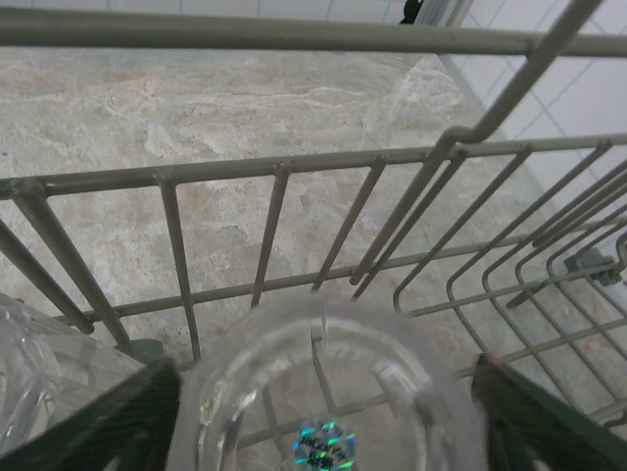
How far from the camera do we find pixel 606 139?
5.60 inches

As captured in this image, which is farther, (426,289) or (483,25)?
(483,25)

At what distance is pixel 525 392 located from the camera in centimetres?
7.1

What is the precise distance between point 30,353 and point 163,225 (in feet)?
0.61

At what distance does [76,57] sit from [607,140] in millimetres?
388

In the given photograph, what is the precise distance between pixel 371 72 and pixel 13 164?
1.116 ft

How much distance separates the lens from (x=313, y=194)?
308 mm

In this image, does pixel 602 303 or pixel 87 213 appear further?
pixel 602 303

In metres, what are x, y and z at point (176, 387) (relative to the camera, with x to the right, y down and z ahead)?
(-0.035, 0.037, 0.094)

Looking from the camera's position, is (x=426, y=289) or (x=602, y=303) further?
(x=602, y=303)

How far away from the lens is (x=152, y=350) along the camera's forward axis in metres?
0.21

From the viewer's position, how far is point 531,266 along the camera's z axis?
1.053 ft

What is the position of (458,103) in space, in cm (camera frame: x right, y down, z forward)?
(15.8, -14.8, 42.7)

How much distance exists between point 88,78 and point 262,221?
199 millimetres

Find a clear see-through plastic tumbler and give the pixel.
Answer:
(328,388)

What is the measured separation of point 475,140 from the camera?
3.91 inches

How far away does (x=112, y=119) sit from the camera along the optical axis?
302 mm

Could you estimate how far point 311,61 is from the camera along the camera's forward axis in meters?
0.41
